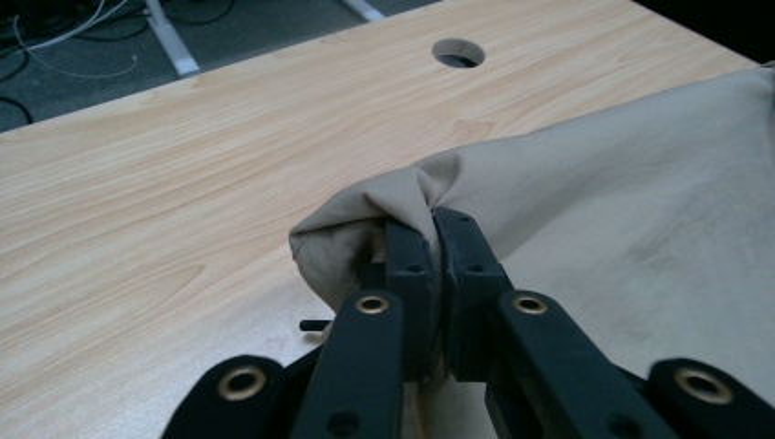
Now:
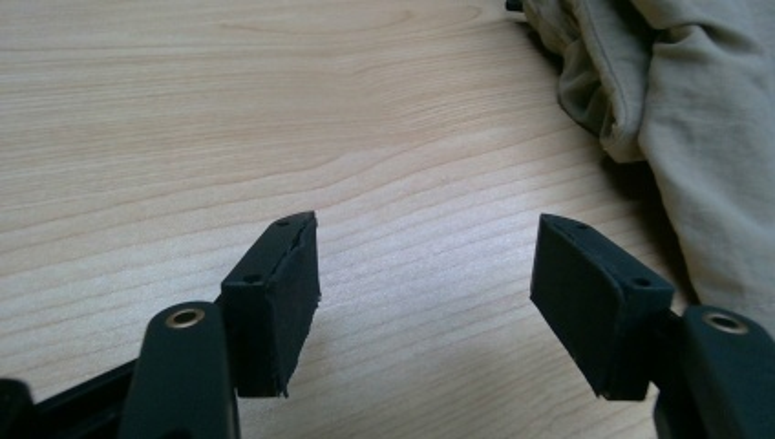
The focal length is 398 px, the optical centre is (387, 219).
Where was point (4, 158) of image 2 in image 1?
out of view
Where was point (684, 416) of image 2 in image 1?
on the gripper
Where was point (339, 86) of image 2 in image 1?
out of view
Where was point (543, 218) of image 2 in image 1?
on the gripper
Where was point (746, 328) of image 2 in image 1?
on the gripper
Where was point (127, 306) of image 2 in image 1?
out of view
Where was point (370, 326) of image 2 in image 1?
out of view
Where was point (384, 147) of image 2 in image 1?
out of view
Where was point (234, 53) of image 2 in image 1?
out of view
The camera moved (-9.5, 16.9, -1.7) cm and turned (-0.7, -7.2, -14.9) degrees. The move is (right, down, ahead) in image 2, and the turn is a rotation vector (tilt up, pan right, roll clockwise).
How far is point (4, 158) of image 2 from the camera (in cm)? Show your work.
Match in image 1: out of view, so can't triangulate
Depth by eye ≈ 13.6 cm
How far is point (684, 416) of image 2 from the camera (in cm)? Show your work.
Match in image 1: it moves with the camera, so can't triangulate
Depth by eye ≈ 6.0 cm
